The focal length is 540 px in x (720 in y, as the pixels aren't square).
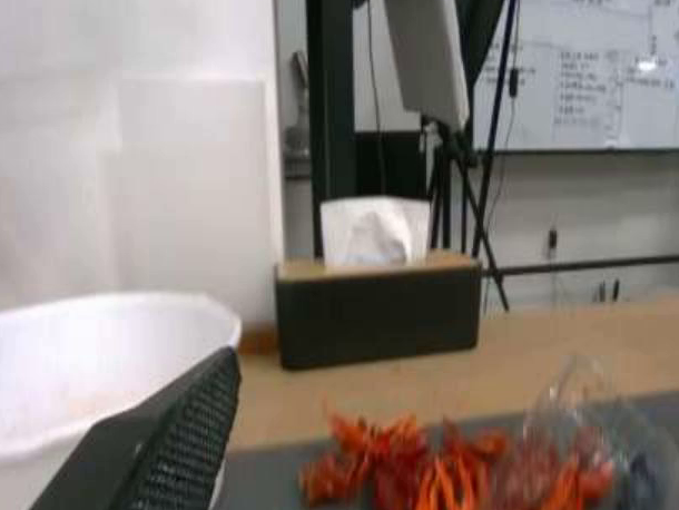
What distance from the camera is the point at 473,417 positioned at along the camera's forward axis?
483 millimetres

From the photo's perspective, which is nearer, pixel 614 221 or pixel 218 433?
pixel 218 433

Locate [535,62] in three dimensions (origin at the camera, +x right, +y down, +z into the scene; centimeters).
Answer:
(88.7, -65.1, 238.4)

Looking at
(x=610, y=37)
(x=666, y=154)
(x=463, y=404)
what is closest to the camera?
(x=463, y=404)

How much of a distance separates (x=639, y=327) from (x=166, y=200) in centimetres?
58.5

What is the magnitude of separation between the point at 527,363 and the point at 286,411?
0.880 ft

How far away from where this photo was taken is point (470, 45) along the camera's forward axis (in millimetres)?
1196

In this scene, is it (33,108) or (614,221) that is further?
(614,221)

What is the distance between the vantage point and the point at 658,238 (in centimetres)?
283.3

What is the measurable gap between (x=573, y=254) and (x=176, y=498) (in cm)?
297.5

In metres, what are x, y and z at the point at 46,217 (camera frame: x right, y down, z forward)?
(-0.318, -0.029, 0.643)

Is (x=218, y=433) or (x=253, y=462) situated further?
(x=253, y=462)

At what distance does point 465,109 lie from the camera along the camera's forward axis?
46.80 inches

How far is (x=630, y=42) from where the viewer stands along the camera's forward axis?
95.03 inches

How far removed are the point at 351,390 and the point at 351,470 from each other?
15.7 cm

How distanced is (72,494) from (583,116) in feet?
8.82

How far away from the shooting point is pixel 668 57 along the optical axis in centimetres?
244.3

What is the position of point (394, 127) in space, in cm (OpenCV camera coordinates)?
(25.4, -42.9, 246.0)

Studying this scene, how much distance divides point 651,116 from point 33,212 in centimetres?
265.0

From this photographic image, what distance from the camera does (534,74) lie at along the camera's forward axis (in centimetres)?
239.3

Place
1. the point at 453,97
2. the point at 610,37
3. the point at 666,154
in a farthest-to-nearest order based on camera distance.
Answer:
the point at 666,154 → the point at 610,37 → the point at 453,97

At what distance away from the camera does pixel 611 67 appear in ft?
7.95

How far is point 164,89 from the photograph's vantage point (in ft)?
1.92
